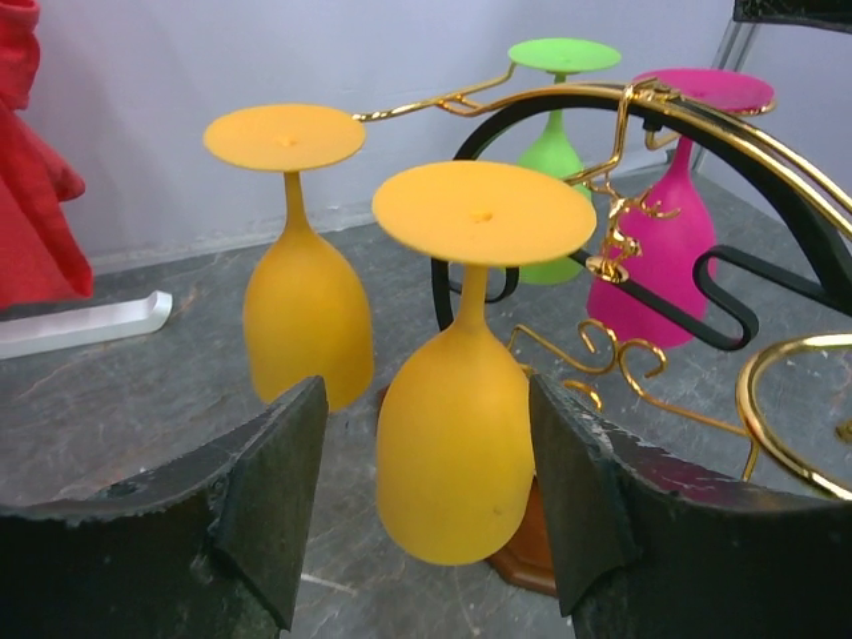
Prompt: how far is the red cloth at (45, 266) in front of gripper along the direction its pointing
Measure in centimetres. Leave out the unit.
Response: 20.1

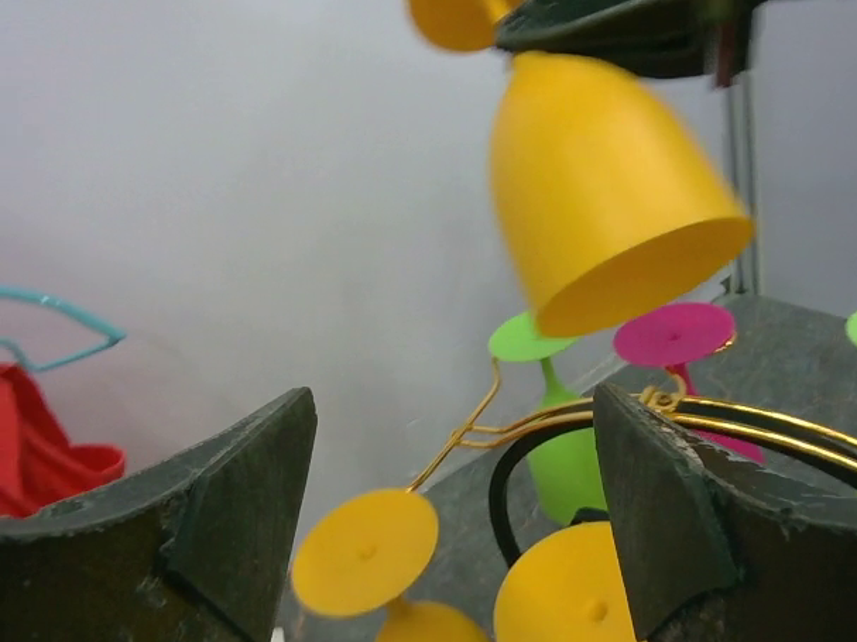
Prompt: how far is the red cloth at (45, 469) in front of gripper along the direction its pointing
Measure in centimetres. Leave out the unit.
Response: 8.0

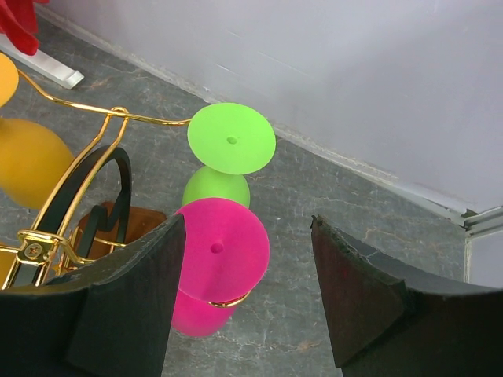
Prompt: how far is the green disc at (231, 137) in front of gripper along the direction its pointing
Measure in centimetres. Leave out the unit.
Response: 12.0

